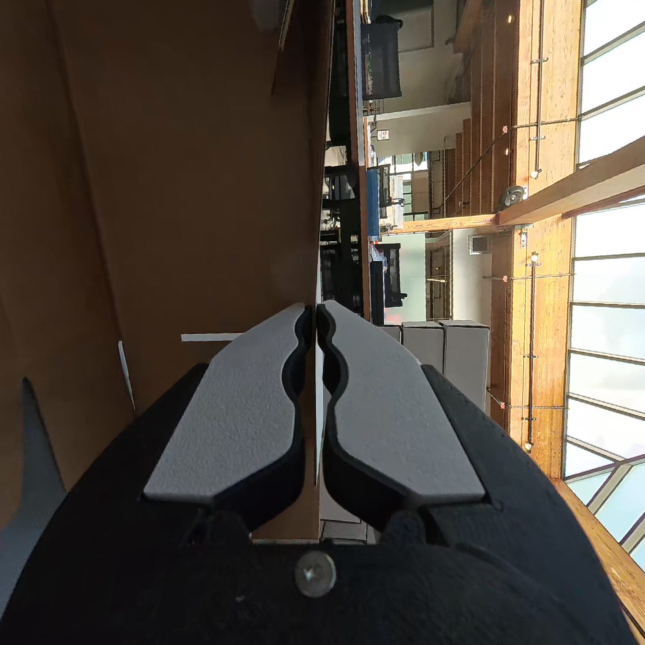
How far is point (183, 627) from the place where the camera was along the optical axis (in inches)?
1.72

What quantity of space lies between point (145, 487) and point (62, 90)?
0.520 feet

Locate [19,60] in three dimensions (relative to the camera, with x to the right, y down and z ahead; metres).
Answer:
(-0.107, -0.092, 0.123)

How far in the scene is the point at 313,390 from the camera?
5.88 inches

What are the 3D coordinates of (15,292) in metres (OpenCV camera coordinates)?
(-0.113, -0.011, 0.126)

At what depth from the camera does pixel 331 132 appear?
1.707 metres

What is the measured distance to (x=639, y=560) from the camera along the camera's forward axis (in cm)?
474.9

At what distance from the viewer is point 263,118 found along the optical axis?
0.130m

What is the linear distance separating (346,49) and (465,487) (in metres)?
2.200

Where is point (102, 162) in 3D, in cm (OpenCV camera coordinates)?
(-9.1, -6.6, 14.4)

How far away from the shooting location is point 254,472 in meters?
0.066

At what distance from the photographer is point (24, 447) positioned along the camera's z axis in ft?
0.421

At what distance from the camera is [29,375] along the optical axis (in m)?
0.131

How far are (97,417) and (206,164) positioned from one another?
0.124 metres

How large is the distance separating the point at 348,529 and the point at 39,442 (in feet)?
1.273

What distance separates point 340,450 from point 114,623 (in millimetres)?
43

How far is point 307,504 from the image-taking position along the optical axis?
0.161 m

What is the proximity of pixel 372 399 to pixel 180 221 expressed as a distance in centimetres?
11.3
